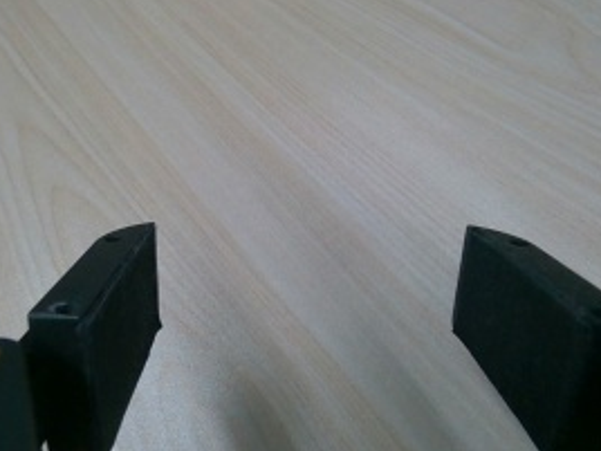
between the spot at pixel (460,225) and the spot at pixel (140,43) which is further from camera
The spot at pixel (140,43) is the farther one.
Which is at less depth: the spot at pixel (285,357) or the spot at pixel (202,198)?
The closer one is the spot at pixel (285,357).
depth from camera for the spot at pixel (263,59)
Approximately 192 mm.
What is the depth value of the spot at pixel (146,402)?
That's 124 mm.
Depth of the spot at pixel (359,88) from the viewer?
178 mm, roughly.
